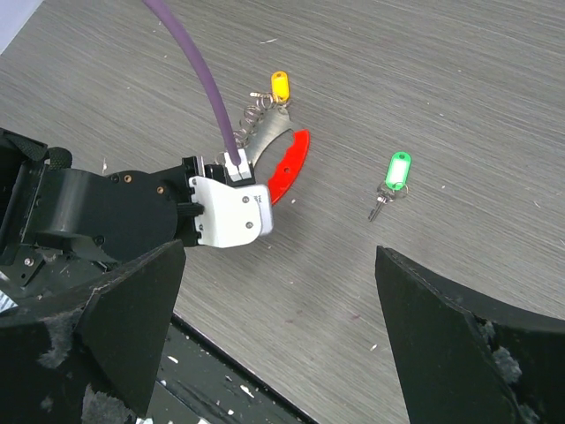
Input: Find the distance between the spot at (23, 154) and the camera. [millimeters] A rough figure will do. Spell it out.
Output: Two hundred fifteen millimetres.
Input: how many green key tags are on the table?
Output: just one
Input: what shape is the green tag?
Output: it's an oblong with rounded ends.
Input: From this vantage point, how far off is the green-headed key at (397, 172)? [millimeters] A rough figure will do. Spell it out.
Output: Three hundred ninety-nine millimetres.
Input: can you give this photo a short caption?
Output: robot arm over keys and a red-handled tool
